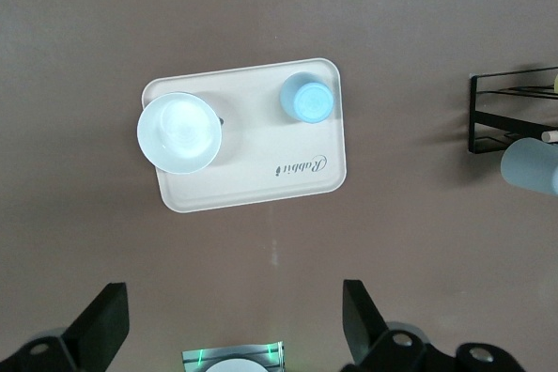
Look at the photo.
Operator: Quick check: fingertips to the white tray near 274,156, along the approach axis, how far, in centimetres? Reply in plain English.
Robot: Along the gripper's pointing direction, the white tray near 274,156 lies ahead of the fingertips by 43.8 centimetres.
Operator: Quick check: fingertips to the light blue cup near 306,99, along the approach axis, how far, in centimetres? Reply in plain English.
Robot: Along the gripper's pointing direction, the light blue cup near 306,99 lies ahead of the fingertips by 33.5 centimetres.
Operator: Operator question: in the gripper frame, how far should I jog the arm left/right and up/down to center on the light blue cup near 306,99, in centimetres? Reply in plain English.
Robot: Aligning the claw with the light blue cup near 306,99 in the gripper frame takes 7.2 centimetres to the right and 10.3 centimetres up.
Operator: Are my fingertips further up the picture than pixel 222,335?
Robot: Yes.
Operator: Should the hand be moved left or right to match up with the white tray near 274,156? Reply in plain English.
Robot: For alignment with the white tray near 274,156, the direction of travel is right.
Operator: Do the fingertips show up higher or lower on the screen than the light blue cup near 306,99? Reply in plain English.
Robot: The fingertips are lower in the image.
